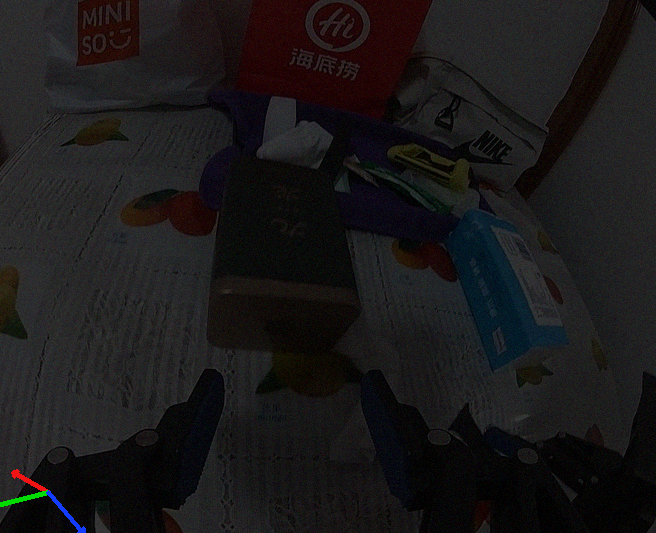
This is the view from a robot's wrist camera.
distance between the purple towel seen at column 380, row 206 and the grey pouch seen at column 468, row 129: 315 millimeters
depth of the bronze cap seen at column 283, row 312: 161 millimeters
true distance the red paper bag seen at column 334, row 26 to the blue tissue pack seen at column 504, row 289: 374 millimeters
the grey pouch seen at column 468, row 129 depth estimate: 459 millimeters
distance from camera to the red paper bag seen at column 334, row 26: 334 millimeters
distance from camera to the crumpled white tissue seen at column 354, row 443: 163 millimeters
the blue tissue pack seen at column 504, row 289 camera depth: 253 millimeters
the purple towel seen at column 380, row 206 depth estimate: 281 millimeters
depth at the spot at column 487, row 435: 204 millimeters
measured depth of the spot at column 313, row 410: 179 millimeters
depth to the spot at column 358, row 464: 166 millimeters
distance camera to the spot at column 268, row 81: 390 millimeters
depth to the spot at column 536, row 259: 443 millimeters
